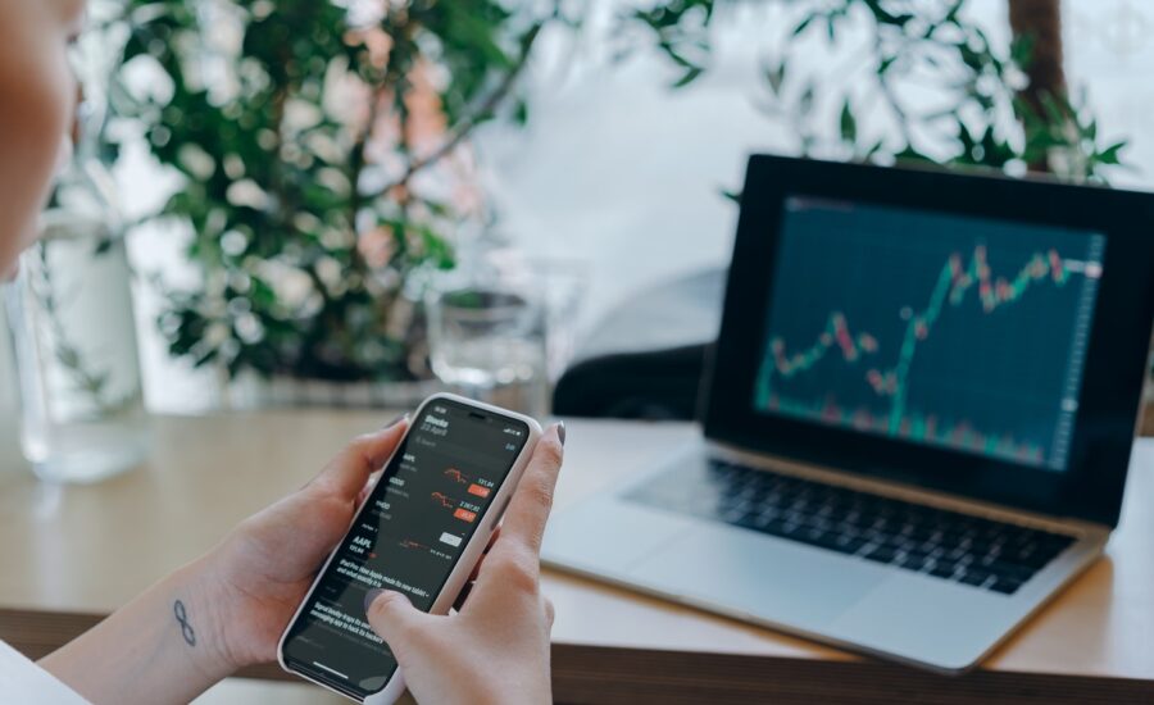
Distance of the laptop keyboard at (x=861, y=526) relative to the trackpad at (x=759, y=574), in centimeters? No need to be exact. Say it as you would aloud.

Nine centimetres

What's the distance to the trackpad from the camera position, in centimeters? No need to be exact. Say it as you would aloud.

One hundred eleven centimetres

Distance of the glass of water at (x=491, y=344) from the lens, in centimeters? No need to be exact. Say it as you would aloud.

One hundred thirty-one centimetres

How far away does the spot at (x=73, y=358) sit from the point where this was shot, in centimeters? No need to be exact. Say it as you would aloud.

One hundred twenty-eight centimetres

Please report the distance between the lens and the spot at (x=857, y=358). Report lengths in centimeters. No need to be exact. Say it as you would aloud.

One hundred twenty-three centimetres

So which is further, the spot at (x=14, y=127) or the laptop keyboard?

The laptop keyboard

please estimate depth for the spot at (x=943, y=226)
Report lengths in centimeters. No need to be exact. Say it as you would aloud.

One hundred twenty centimetres

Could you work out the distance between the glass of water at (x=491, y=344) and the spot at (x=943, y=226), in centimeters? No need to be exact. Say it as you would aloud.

Thirty-one centimetres

